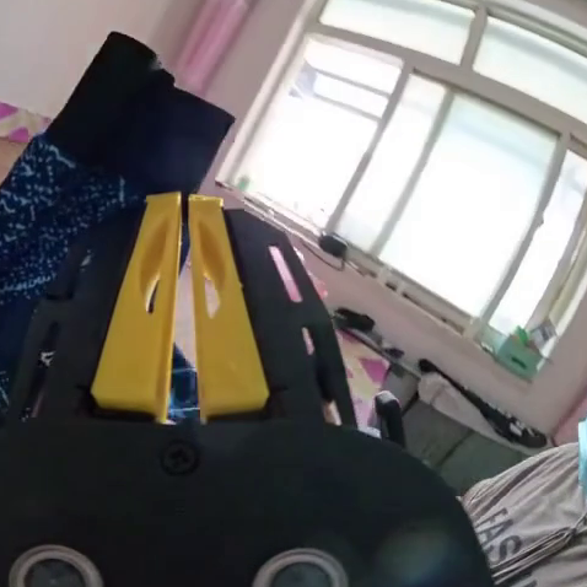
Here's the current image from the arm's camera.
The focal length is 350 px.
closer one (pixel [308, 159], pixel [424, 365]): pixel [424, 365]
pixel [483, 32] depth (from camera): 1.80m
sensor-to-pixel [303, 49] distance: 2.18m
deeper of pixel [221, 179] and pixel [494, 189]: pixel [221, 179]
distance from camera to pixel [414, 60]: 1.95m
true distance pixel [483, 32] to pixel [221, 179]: 2.16m
